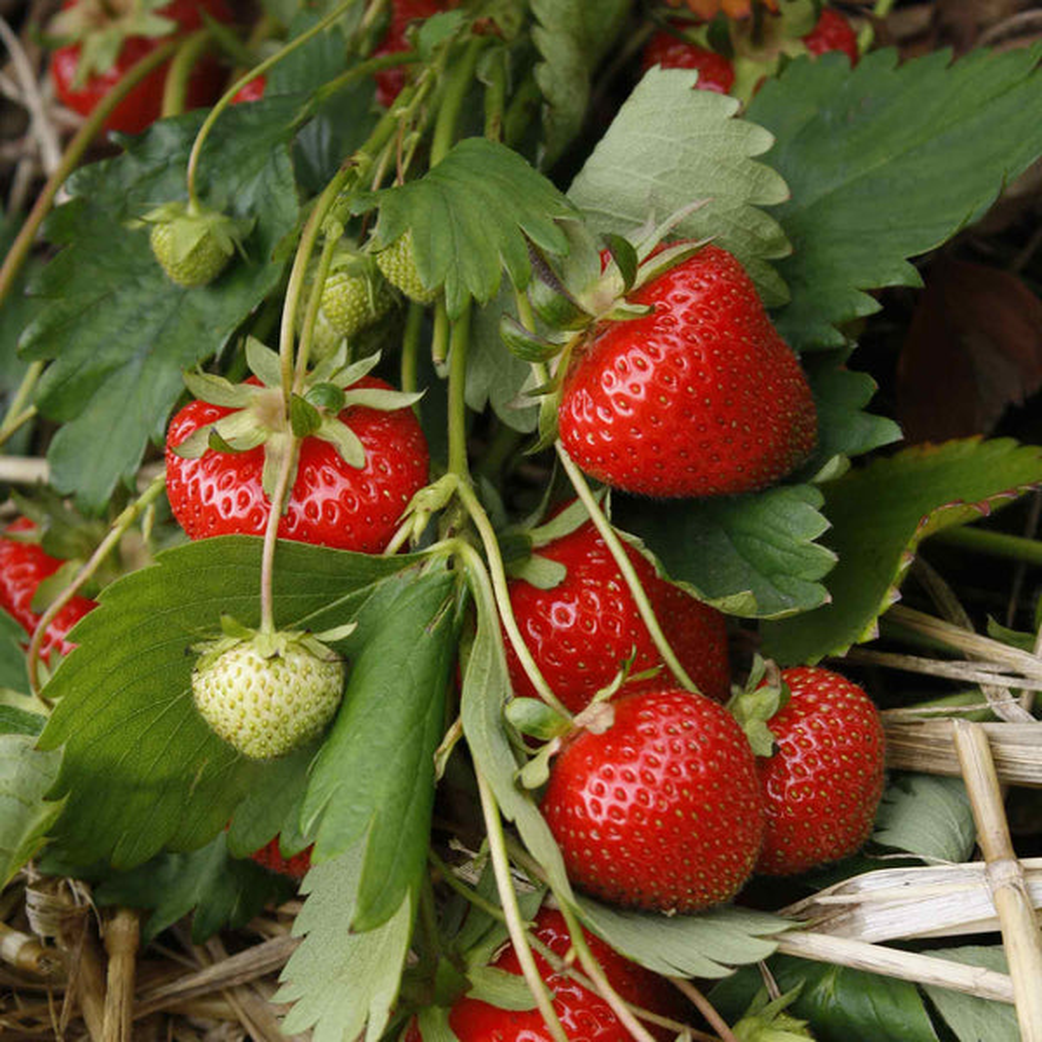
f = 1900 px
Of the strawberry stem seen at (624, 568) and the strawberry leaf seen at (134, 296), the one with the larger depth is the strawberry leaf.
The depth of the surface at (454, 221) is 265 mm.
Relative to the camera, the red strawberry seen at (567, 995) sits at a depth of 254 mm.
